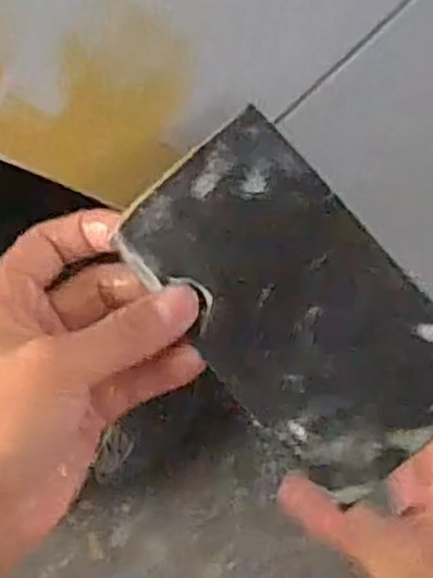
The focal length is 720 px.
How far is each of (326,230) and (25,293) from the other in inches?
4.53

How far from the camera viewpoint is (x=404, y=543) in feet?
0.947

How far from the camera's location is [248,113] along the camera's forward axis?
0.291m

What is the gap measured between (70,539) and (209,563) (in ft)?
0.540

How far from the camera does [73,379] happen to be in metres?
0.245

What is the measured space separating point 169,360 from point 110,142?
89 mm

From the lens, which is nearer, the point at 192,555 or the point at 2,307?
the point at 2,307

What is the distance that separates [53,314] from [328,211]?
11.2cm

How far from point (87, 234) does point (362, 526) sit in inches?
6.38

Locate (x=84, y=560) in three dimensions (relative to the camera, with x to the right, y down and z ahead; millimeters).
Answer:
(-153, 311, 792)

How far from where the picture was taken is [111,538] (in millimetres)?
804

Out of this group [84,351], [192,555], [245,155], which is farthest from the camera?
[192,555]

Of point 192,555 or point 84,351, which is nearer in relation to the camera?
point 84,351

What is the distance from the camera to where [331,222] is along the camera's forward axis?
28.0 cm

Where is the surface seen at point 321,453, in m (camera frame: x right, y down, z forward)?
(0.037, 0.058, 0.252)

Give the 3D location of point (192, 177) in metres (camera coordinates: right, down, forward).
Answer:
(-0.010, -0.040, 0.286)

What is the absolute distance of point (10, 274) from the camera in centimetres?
27.8

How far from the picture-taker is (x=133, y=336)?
10.26 inches

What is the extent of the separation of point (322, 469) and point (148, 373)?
0.252 ft

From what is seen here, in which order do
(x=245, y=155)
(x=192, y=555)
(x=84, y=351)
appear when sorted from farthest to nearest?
(x=192, y=555) → (x=245, y=155) → (x=84, y=351)

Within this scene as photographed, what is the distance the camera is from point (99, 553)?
0.797 meters

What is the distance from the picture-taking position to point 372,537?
0.286 m

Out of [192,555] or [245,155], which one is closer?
[245,155]
